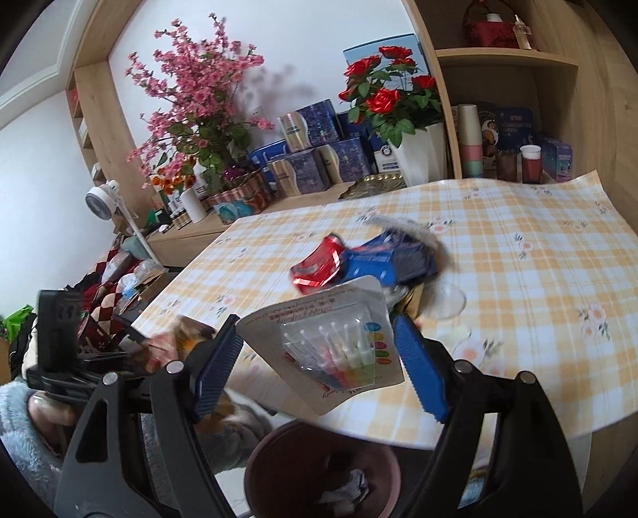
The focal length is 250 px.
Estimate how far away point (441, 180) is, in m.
0.567
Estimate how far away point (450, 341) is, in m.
0.245
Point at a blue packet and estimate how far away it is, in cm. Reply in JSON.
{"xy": [374, 263], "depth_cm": 28.7}
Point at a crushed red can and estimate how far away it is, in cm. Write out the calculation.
Pixel: (319, 263)
Opposite edges: (296, 288), (345, 243)
Size in the image = sqrt((345 - 296)**2 + (288 - 243)**2) = 67 px
Actual size ~ 9.6 cm
Depth = focal length * actual size / size in the image = 250 * 9.6 / 67 = 35.8 cm
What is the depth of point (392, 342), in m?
0.117
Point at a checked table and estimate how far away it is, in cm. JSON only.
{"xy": [519, 256], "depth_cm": 29.7}
